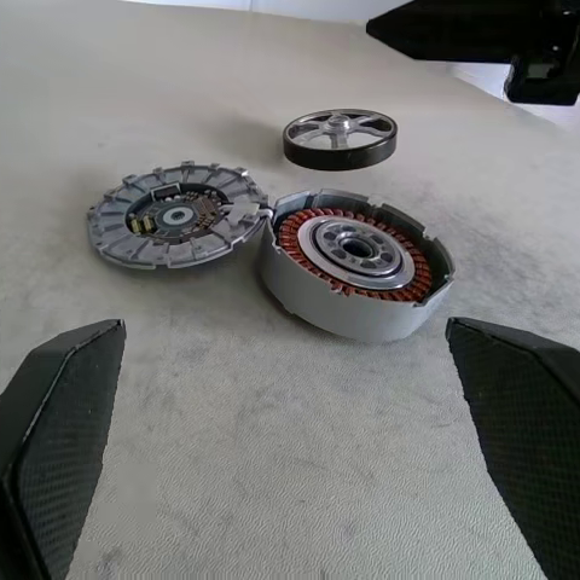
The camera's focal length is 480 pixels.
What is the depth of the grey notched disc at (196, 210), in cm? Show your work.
Real size ≈ 8.9 cm
Edge pixels: (89, 238), (264, 194)
Size in the image = √((264 − 89)² + (238 − 194)²) = 180 px
Depth = focal length × real size ÷ size in the image = 480 × 8.9 ÷ 180 = 23.7 cm
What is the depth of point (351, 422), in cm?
17.7
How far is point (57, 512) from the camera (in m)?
0.067
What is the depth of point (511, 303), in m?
0.257
